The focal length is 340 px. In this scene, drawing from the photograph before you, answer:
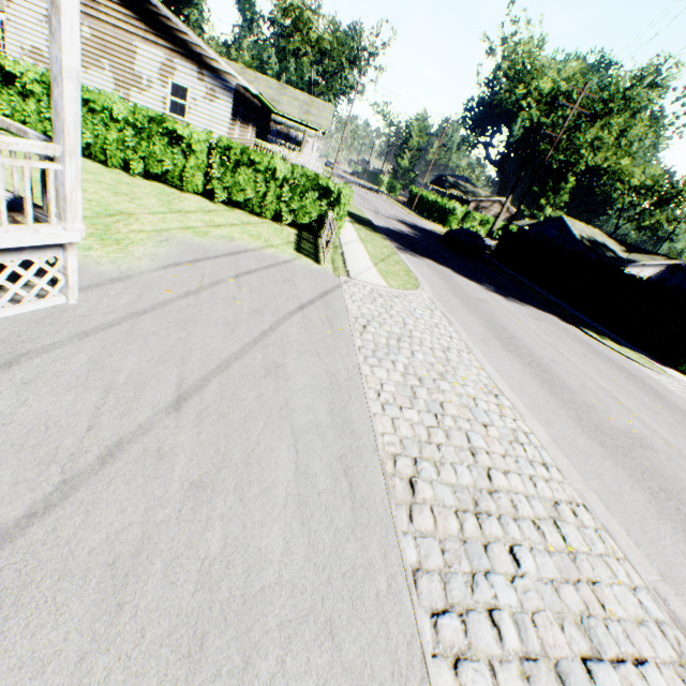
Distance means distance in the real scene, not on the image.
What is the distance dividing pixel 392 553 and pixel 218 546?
1.65 metres

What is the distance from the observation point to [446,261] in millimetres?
20656

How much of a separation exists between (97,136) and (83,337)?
1146 cm

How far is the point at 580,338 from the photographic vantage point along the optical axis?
14.8 meters

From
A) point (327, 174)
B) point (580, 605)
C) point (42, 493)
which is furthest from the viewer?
point (327, 174)

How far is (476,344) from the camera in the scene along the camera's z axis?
9.38 m

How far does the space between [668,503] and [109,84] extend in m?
26.0

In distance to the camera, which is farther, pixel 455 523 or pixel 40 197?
pixel 40 197

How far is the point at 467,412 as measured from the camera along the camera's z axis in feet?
19.7

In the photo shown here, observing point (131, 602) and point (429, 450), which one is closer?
point (131, 602)

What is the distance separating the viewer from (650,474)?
6461mm

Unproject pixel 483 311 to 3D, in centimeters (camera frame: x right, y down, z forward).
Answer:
(533, -120, 1298)

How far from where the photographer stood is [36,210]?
461 cm

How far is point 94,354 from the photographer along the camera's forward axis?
169 inches

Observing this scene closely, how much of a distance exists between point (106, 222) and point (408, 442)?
27.4 ft

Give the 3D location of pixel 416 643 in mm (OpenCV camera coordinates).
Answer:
(592, 2424, 2766)

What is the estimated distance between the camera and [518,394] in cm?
751

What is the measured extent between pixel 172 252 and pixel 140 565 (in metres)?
6.86

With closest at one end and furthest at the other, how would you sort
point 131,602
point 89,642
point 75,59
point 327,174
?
point 89,642
point 131,602
point 75,59
point 327,174

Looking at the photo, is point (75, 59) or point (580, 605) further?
point (75, 59)

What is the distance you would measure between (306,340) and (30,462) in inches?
164

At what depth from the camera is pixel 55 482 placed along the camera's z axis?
288cm

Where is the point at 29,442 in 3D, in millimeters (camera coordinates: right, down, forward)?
(-2828, 894, 3094)
